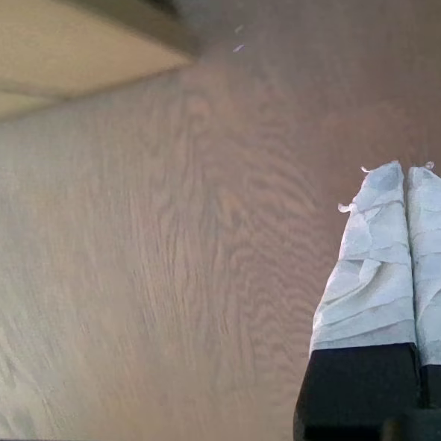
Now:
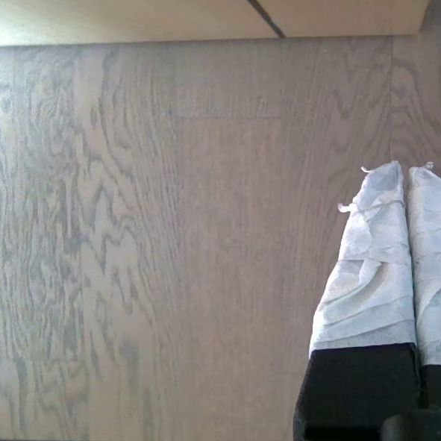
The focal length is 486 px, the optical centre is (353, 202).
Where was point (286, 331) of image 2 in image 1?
[160, 364]
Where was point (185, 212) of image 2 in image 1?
[35, 280]
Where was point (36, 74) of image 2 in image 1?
out of view
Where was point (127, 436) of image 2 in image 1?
out of view
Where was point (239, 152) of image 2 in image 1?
[68, 212]
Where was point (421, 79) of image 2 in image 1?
[215, 101]
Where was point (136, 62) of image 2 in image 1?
out of view
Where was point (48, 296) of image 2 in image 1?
out of view
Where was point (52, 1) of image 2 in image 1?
out of view
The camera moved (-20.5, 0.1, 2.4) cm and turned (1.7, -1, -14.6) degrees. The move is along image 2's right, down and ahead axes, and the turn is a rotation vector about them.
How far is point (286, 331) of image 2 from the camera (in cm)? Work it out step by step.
Same point in image 1: (160, 364)
Lens distortion: small
Corrected for the turn = (160, 364) rotated by (-1.7, 1, 14.6) degrees = (132, 326)
Disparity in x = 132 - 286 = -154 px
Pixels from centre = 132 - 353 = -221 px
Depth = (focal length * move right - pixels from centre * move ahead) / disparity = (486 * (-20.5) - (-221) * 2.4) / (-154) = (-9963 - (-530.4)) / (-154) = -9432.6 / (-154) = 61.3 cm
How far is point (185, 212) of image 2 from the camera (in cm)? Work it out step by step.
Same point in image 1: (35, 280)
Lens distortion: small
Corrected for the turn = (35, 280) rotated by (-1.7, 1, 14.6) degrees = (35, 213)
Disparity in x = 35 - 185 = -150 px
Pixels from centre = 35 - 353 = -318 px
Depth = (focal length * move right - pixels from centre * move ahead) / disparity = (486 * (-20.5) - (-318) * 2.4) / (-150) = (-9963 - (-763.2)) / (-150) = -9199.8 / (-150) = 61.3 cm
